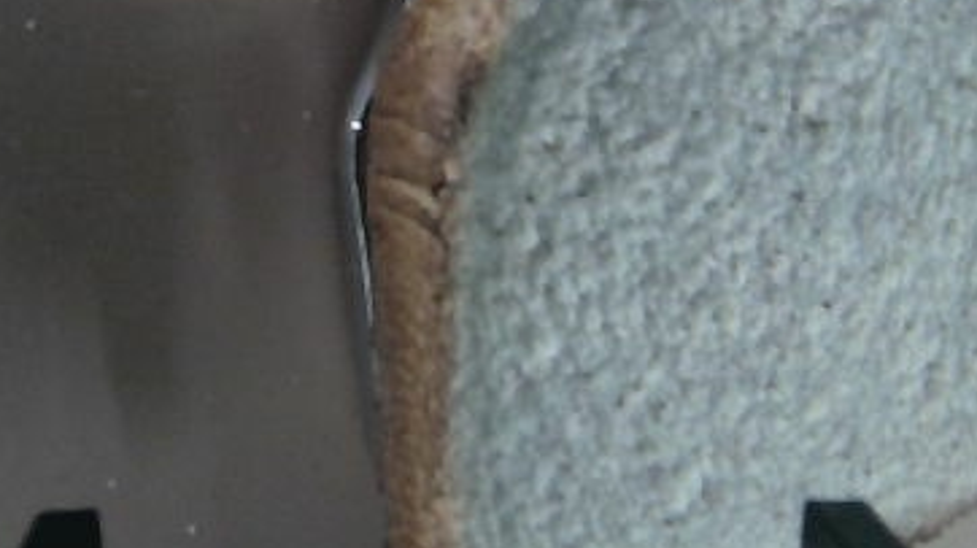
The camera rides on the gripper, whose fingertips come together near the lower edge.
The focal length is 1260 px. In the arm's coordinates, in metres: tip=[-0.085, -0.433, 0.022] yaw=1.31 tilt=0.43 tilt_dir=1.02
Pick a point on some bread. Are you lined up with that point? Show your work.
Bread: at (708, 128)
Spot straight below the gripper: (421, 517)
Offset right in the image ≈ 0.039 m
Offset up in the image ≈ 0.050 m
Image right, in the arm's axes = (cos(yaw), sin(yaw)) = (cos(1.31), sin(1.31)) = (0.258, 0.966)
Image up, in the arm's axes = (-sin(yaw), cos(yaw)) = (-0.966, 0.258)
Move = offset right × image right + offset up × image up = 0.039 × (0.258, 0.966) + 0.050 × (-0.966, 0.258) = (-0.038, 0.051) m
Goal = tip + move = (-0.085, -0.433) + (-0.038, 0.051) = (-0.123, -0.382) m
Distance to move = √((-0.038)² + 0.051²) = 0.064 m
Lined up (within 0.02 m)? 0.064 ≥ 0.02, so no
